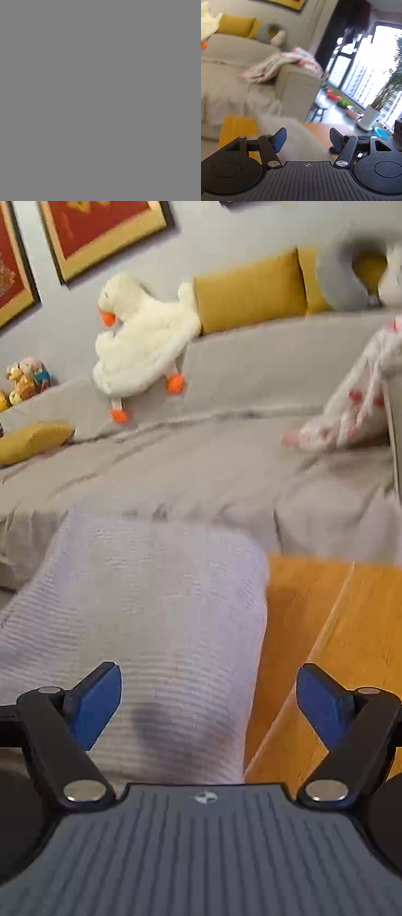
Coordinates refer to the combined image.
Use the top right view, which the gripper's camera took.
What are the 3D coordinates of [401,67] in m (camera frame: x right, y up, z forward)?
(1.601, 0.551, 1.275)

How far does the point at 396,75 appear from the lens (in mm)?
1350

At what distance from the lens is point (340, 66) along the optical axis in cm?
299.0

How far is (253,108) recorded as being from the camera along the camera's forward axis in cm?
57.8

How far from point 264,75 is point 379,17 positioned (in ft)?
8.162

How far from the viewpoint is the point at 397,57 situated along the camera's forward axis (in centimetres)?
133.5

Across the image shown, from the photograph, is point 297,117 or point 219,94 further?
point 297,117

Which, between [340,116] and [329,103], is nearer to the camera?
[340,116]

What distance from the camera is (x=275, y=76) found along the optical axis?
764 millimetres

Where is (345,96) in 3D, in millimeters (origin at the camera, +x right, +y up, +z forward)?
(1046, 100, 2616)

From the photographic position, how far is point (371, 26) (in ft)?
4.997

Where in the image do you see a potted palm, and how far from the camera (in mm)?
[400, 74], 1309 mm

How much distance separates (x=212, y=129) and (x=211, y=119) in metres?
0.086

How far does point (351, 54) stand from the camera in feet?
8.523

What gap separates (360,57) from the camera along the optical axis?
2.353 meters

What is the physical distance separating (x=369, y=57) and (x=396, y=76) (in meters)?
0.943

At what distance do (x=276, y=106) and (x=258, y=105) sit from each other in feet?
0.324
